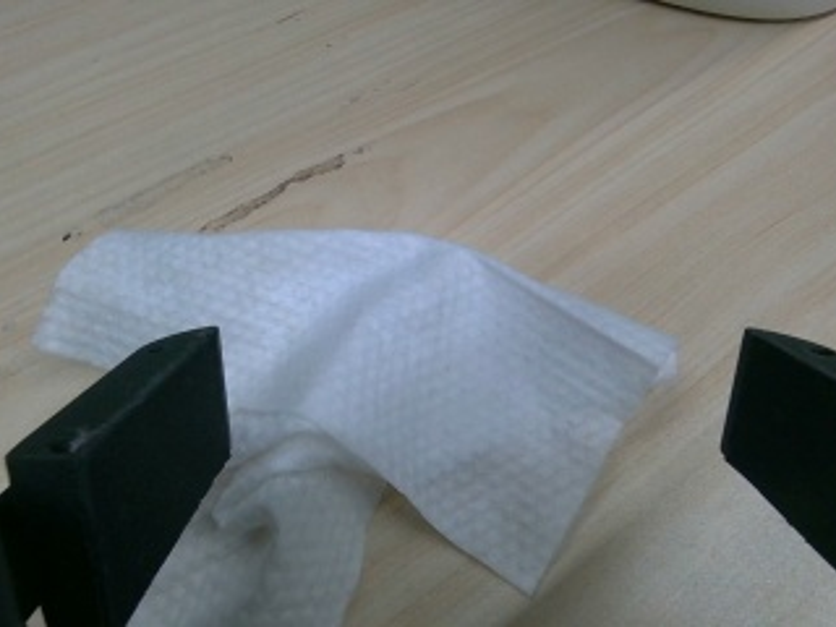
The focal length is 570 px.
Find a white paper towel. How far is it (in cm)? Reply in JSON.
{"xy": [432, 377], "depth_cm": 13.3}
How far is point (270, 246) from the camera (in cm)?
14.4
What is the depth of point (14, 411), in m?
0.14
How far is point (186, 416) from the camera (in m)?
0.08
